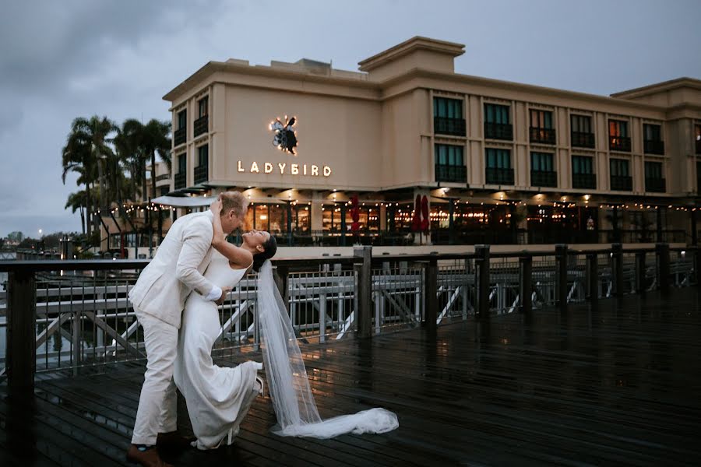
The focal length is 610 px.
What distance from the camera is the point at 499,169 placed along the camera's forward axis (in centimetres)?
3822

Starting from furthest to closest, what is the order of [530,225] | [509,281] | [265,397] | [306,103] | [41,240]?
[41,240] > [530,225] > [306,103] > [509,281] > [265,397]

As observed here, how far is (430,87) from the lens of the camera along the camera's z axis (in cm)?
3503

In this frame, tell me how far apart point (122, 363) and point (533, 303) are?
10254mm

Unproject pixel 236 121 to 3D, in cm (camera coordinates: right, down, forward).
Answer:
(-629, -616, 3366)

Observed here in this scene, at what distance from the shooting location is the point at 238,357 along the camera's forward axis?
288 inches

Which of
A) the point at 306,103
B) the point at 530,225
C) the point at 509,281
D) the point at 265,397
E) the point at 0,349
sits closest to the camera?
the point at 265,397

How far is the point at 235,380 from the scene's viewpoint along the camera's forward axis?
4004 millimetres

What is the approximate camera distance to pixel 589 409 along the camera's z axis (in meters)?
4.86

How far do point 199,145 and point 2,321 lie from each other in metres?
28.9

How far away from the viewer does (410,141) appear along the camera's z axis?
35.6 m

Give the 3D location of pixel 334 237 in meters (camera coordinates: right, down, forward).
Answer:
(-0.88, 0.24, 33.81)

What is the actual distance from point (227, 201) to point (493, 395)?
2912 mm

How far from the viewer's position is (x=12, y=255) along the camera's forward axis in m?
74.1

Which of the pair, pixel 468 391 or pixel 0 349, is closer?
pixel 468 391

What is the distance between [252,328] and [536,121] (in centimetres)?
3446

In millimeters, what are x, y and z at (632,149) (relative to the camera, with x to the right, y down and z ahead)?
(19898, -5956, 43031)

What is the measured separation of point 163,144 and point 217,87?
2048 cm

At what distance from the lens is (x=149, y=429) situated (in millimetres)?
3740

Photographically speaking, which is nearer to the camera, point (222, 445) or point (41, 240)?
point (222, 445)

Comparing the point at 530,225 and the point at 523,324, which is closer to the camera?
the point at 523,324

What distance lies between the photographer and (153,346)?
3871 millimetres

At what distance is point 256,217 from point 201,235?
106 feet
